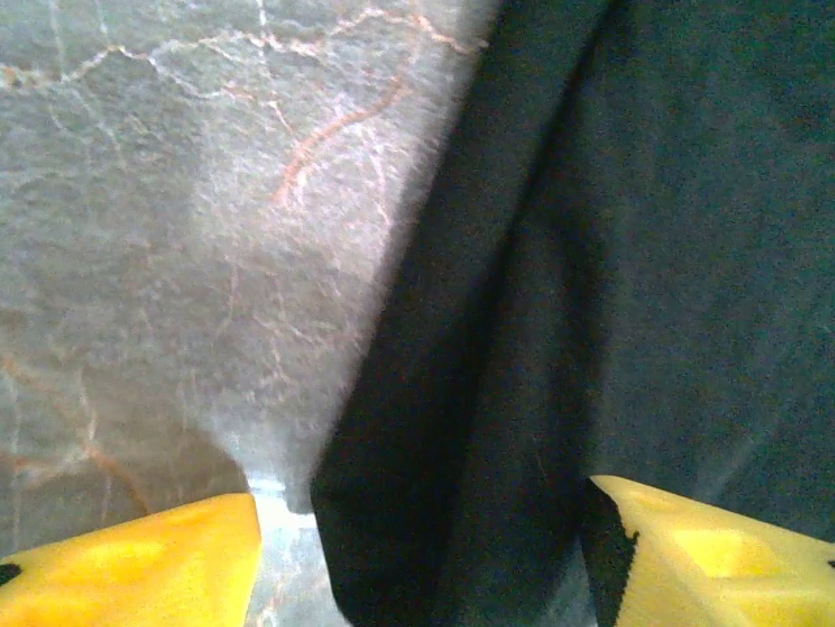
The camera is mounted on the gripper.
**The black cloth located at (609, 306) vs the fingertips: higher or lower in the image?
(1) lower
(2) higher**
(2)

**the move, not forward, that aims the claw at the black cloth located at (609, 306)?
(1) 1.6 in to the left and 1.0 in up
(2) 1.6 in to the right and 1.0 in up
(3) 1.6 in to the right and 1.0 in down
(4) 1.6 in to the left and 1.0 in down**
(2)

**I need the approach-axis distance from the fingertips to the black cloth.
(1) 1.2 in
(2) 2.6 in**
(1)

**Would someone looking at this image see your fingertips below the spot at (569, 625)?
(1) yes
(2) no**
(2)

